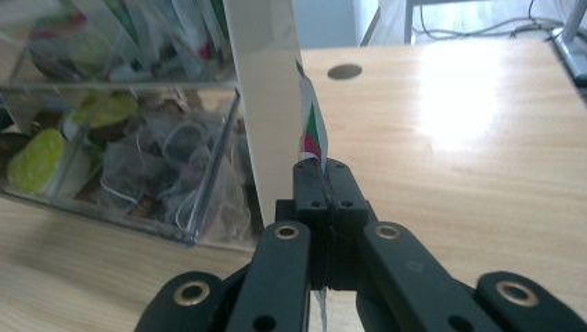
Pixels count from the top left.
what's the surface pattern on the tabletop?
It has a light wood grain pattern.
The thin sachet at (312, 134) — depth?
4.8 in
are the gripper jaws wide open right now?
No, they're closed together.
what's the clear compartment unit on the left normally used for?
storing and sorting small items
